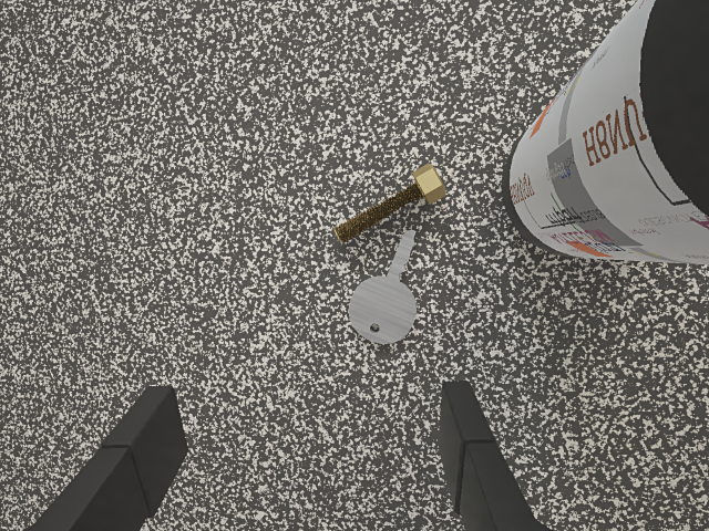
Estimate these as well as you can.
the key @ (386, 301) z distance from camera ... 15 cm.
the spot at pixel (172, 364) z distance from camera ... 18 cm.
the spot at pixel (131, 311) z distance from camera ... 18 cm.
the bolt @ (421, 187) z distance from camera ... 14 cm.
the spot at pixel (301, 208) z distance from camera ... 16 cm.
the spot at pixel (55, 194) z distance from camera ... 18 cm.
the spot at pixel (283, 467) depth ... 17 cm.
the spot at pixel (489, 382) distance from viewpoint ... 15 cm.
